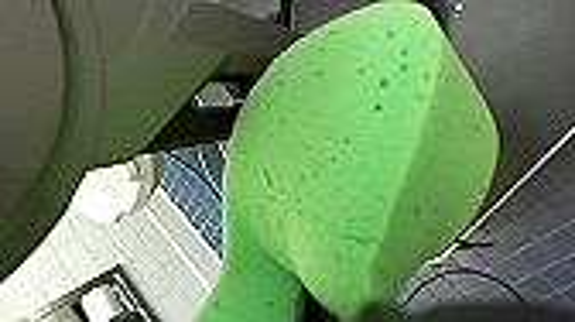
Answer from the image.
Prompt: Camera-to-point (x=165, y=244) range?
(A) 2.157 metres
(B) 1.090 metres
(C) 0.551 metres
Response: B

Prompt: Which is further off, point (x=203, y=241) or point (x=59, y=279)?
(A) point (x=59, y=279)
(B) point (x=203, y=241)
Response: B

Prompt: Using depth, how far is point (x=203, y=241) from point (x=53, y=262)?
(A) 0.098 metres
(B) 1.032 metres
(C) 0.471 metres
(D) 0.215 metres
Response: C

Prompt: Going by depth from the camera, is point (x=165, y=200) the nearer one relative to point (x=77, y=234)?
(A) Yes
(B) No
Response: B

